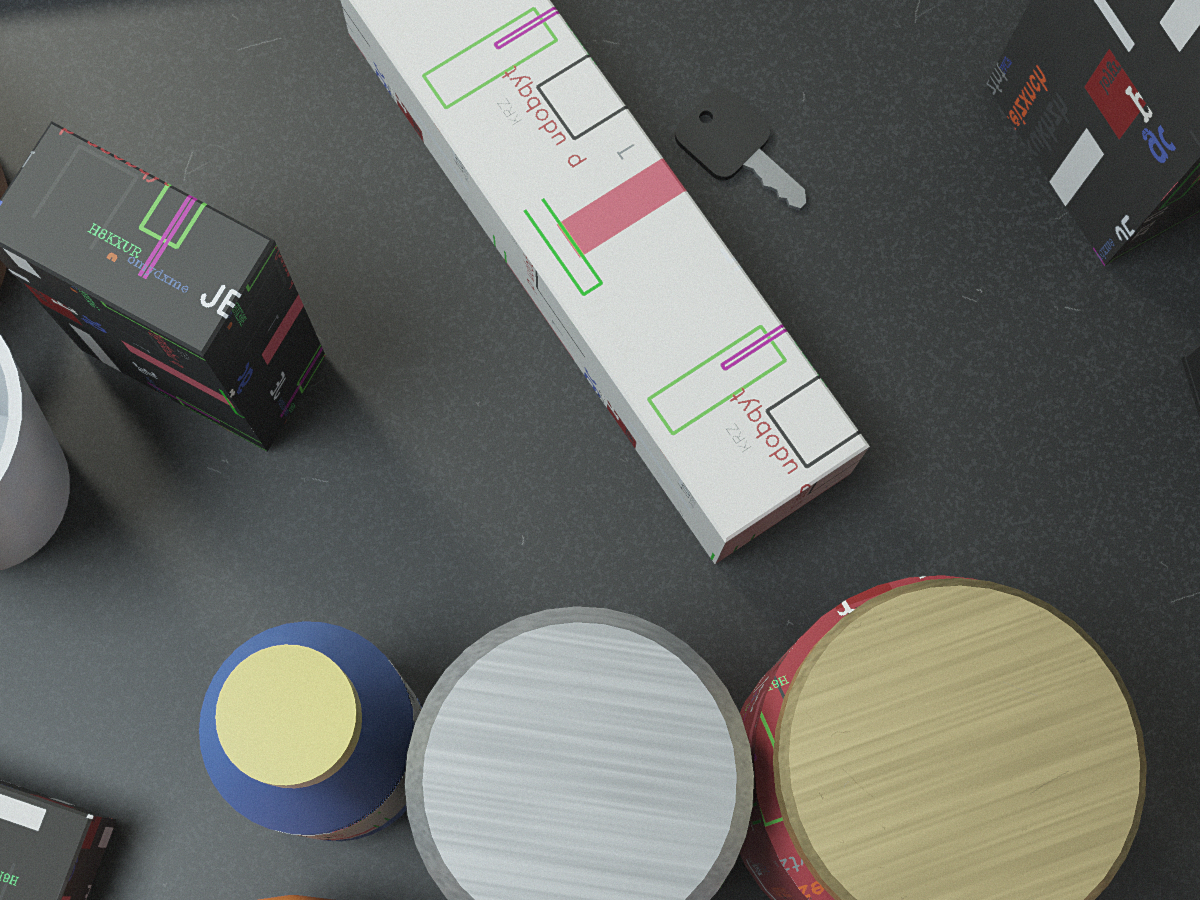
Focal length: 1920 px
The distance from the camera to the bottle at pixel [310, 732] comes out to 41.1cm.
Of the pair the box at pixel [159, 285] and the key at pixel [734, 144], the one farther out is the key.
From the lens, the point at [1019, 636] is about 41.3cm away.
